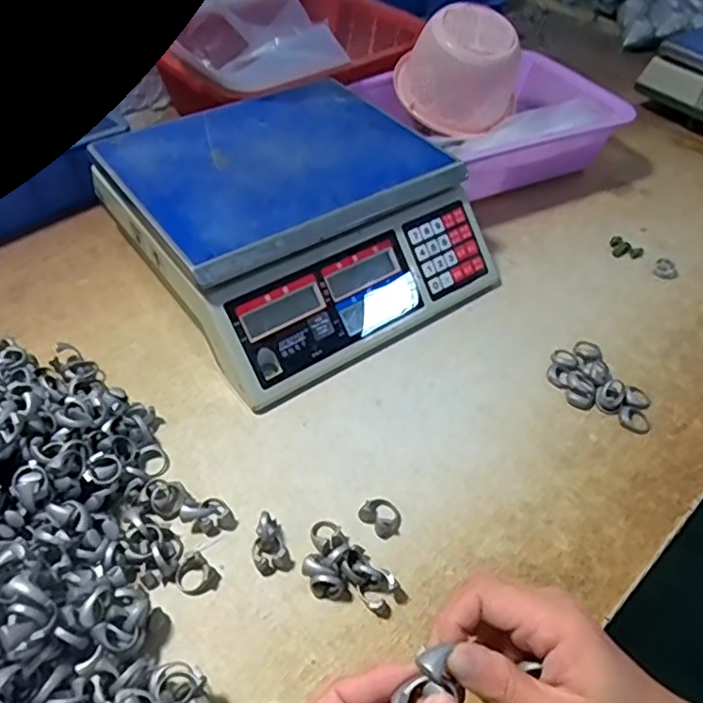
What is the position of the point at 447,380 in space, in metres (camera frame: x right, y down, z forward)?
(0.082, 0.025, 0.523)

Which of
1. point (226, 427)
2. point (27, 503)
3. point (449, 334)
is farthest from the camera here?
point (449, 334)

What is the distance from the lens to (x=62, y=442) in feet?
1.36

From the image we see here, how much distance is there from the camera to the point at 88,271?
60.0 centimetres

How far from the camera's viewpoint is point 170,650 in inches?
14.46

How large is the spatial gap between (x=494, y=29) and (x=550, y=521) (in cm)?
52.8

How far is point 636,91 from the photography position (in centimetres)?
87.6

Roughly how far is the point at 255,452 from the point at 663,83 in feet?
2.48

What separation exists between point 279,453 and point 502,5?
0.86 meters

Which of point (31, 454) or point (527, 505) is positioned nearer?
point (31, 454)

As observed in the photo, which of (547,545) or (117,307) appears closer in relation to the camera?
(547,545)

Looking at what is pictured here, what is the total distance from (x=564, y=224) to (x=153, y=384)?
477 millimetres

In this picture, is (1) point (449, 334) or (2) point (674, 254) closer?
(1) point (449, 334)

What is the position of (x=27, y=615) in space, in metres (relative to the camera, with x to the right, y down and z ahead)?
(-0.171, 0.140, 0.322)

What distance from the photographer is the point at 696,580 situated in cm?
118.8

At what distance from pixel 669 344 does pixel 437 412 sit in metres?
0.24

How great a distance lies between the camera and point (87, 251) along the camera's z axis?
62.3cm

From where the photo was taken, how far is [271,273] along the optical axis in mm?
488

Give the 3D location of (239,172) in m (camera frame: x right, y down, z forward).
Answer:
(-0.099, -0.158, 0.539)

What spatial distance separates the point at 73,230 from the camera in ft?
2.14

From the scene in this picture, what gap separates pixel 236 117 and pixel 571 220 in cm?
38.5

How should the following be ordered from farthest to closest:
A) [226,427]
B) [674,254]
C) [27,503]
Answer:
[674,254]
[226,427]
[27,503]

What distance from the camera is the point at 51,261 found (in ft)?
2.00
